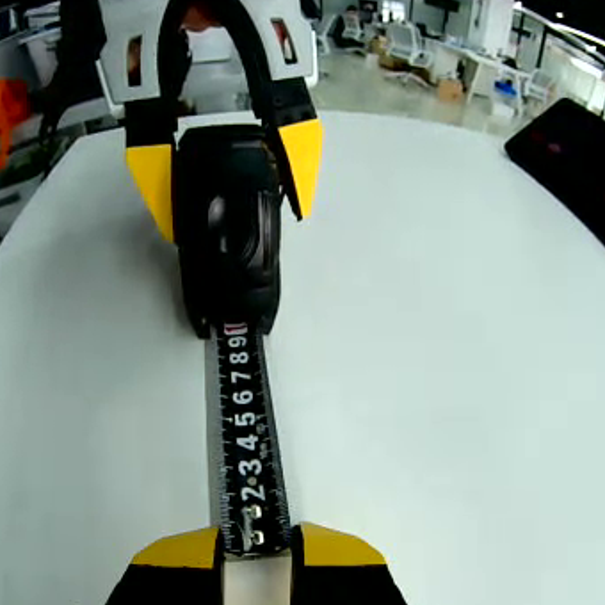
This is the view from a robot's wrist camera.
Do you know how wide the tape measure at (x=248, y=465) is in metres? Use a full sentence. The tape measure at (x=248, y=465) is approximately 0.021 metres in width.
